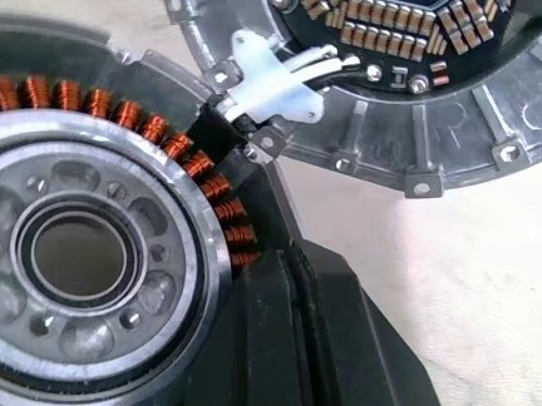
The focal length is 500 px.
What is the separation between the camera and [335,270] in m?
0.077

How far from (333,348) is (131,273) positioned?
0.143ft

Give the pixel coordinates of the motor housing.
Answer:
(53, 265)

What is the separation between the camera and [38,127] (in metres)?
0.090

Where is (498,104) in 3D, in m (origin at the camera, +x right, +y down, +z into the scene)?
(0.044, -0.019, 0.098)

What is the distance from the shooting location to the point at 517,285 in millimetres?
143

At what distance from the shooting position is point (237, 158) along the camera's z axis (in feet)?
0.359

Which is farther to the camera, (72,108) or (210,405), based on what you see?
(72,108)

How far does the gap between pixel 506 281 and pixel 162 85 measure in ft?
0.357

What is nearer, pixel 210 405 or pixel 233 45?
pixel 210 405

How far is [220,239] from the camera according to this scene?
0.097 m

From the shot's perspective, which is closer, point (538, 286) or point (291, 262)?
point (291, 262)

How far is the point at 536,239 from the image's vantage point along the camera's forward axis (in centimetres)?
15.3

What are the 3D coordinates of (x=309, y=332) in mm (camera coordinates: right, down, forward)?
(5, 18, 68)

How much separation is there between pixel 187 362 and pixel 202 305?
0.43 inches

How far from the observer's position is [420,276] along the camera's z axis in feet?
0.456

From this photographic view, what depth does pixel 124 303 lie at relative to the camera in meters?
0.086

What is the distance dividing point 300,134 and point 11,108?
0.194ft
